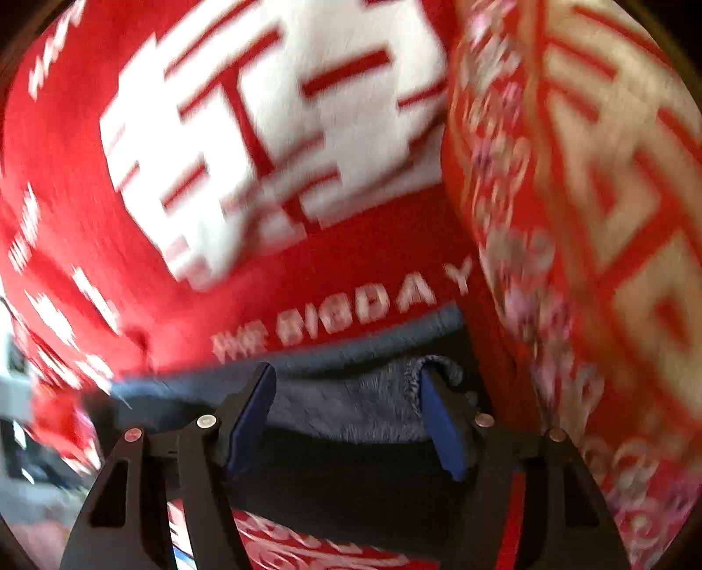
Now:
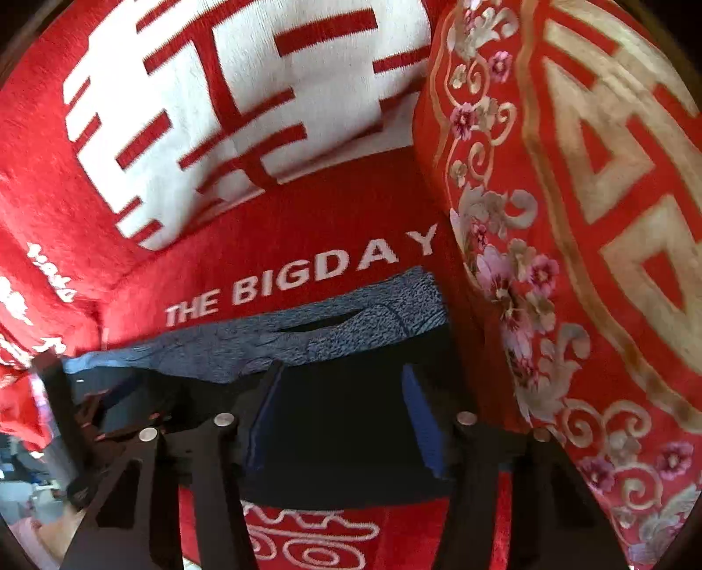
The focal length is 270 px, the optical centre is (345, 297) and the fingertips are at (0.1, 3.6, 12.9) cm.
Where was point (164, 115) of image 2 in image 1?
[202, 159]
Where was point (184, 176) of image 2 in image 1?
[227, 219]
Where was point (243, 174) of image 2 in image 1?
[284, 218]
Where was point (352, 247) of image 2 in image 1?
[391, 285]
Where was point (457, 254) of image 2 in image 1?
[489, 293]
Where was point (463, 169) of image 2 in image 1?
[487, 210]
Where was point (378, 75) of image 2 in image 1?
[402, 113]
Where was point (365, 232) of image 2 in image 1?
[403, 269]
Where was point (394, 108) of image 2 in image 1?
[422, 143]
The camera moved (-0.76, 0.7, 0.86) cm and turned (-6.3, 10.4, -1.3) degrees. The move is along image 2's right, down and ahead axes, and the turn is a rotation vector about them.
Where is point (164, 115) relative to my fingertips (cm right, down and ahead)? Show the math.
In image 1: (202, 159)
Lens distortion: too large to triangulate
Estimated depth ≈ 14.0 cm
Right of the camera ≈ -14.3 cm
Down from the camera ≈ -14.5 cm
From the fingertips = (right, down, depth) - fingertips = (-14.3, -14.5, 14.0) - (0.1, 3.6, 12.9) = (-14.4, -18.1, 1.1) cm
Between the fingers? no
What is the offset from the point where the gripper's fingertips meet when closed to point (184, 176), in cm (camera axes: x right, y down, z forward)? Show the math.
In image 1: (227, 219)
Lens distortion: too large to triangulate
Estimated depth ≈ 19.5 cm
Right of the camera ≈ -14.6 cm
Down from the camera ≈ -11.1 cm
From the fingertips = (right, down, depth) - fingertips = (-14.6, -11.1, 19.5) - (0.1, 3.6, 12.9) = (-14.7, -14.7, 6.6) cm
Between the fingers? no
